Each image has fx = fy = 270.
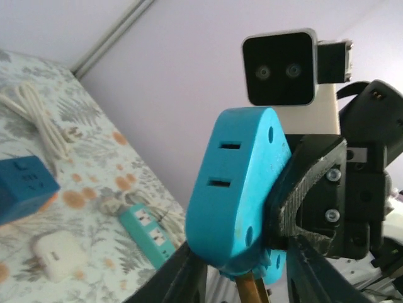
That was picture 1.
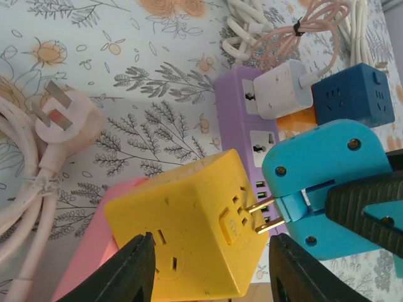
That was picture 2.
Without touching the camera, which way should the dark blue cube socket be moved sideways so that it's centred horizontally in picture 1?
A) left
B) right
B

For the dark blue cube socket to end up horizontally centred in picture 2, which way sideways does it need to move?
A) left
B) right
A

